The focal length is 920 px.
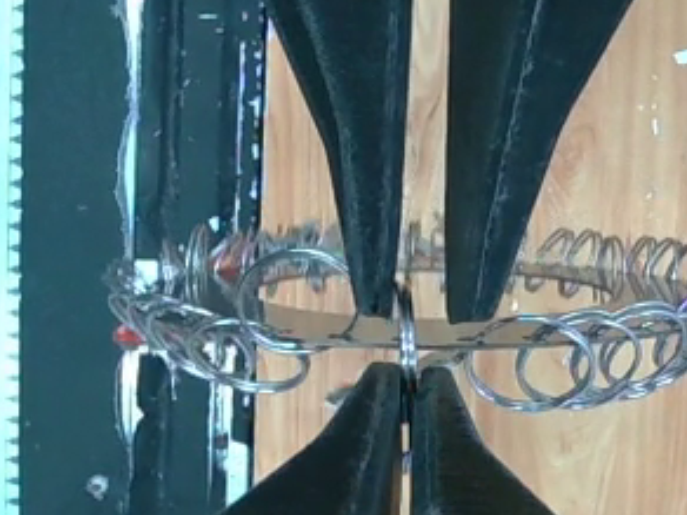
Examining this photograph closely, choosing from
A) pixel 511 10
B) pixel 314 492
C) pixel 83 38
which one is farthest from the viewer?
pixel 83 38

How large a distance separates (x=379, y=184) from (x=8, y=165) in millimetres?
390

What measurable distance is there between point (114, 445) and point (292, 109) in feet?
0.647

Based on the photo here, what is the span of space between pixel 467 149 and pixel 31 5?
0.386 metres

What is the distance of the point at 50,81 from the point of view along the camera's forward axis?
47.4cm

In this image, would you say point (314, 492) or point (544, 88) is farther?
point (544, 88)

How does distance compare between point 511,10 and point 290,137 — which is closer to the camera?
point 511,10

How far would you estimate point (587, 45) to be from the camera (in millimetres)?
114

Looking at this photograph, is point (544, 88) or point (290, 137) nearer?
point (544, 88)

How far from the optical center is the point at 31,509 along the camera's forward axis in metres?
0.489

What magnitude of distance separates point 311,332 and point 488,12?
0.064 m

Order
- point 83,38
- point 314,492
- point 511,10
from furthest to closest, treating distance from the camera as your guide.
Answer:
point 83,38, point 511,10, point 314,492

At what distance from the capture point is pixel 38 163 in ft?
1.563

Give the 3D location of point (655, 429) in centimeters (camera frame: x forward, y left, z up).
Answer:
(50.1, -17.7, -9.7)

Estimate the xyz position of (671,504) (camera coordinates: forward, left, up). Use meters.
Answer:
(0.505, -0.188, -0.142)

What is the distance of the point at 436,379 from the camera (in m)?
0.135

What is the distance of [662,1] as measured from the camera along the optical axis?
1.585 ft

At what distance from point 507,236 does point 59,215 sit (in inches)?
15.05

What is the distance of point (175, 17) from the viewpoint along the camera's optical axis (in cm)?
47.5

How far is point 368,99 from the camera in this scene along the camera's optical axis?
11.7cm

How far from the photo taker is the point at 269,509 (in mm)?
89

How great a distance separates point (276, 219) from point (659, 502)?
26.8 centimetres

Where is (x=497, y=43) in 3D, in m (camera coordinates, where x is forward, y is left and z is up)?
(0.123, -0.021, 0.029)
